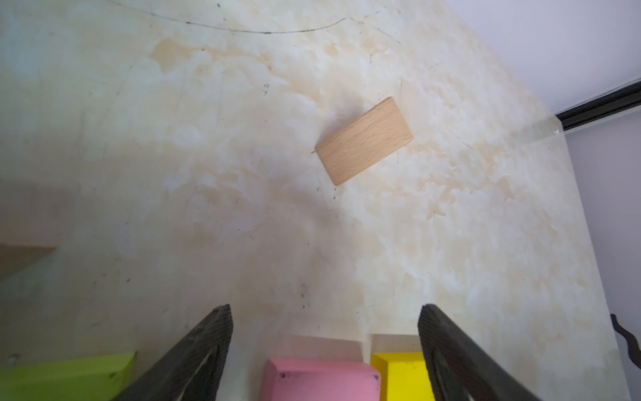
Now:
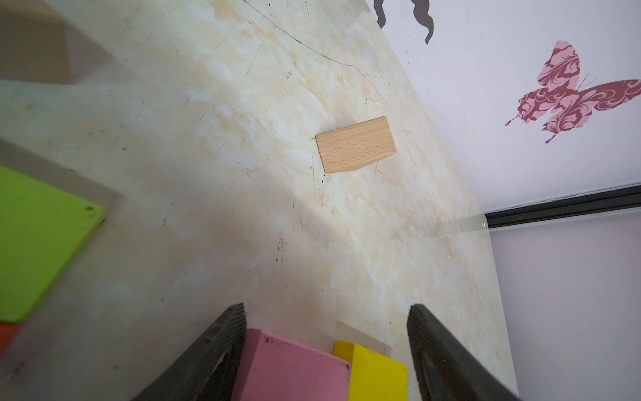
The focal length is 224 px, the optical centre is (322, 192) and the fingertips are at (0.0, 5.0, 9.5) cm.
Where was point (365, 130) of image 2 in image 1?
[370, 123]
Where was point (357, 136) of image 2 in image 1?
[362, 134]
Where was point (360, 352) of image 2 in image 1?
[396, 368]
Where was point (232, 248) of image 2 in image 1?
[256, 318]
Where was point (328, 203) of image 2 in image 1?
[346, 219]
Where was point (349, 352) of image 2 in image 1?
[384, 367]
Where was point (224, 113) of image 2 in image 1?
[208, 185]
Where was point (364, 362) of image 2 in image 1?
[403, 374]
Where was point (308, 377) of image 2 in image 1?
out of view
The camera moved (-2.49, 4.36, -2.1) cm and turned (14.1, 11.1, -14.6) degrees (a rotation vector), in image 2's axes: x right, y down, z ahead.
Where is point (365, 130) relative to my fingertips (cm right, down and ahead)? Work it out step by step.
Same point in image 1: (370, 123)
Lens distortion: small
Without the rotation = (370, 123) rotated by (-14.1, -11.1, 14.6) degrees = (333, 189)
Parallax in y = 189 − 130 = 59 px
Pixels from centre = 189 − 192 = -3 px
Depth = (focal length × move down − pixels from centre × move ahead) ÷ parallax = (224 × 4.36 − (-3) × (-2.1)) ÷ 59 = (976.64 − 6.3) ÷ 59 = 970.34 ÷ 59 = 16.4 cm
Right of the camera ≈ 3.2 cm
Down from the camera ≈ -4.3 cm
From the fingertips = (right, down, depth) − fingertips = (3.2, -4.3, 16.4) − (0.0, 5.0, 9.5) = (3.2, -9.3, 6.9) cm
Is that point where the fingertips would close? no
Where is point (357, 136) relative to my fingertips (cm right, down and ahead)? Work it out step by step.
Same point in image 1: (362, 134)
Lens distortion: small
Without the rotation = (362, 134) rotated by (-14.1, -11.1, 14.6) degrees = (324, 196)
Parallax in y = 196 − 136 = 60 px
Pixels from centre = 196 − 192 = 4 px
Depth = (focal length × move down − pixels from centre × move ahead) ÷ parallax = (224 × 4.36 − 4 × (-2.1)) ÷ 60 = (976.64 − (-8.4)) ÷ 60 = 985.04 ÷ 60 = 16.4 cm
Right of the camera ≈ 2.6 cm
Down from the camera ≈ -3.8 cm
From the fingertips = (right, down, depth) − fingertips = (2.6, -3.8, 16.4) − (0.0, 5.0, 9.5) = (2.6, -8.8, 6.9) cm
Is that point where the fingertips would close? no
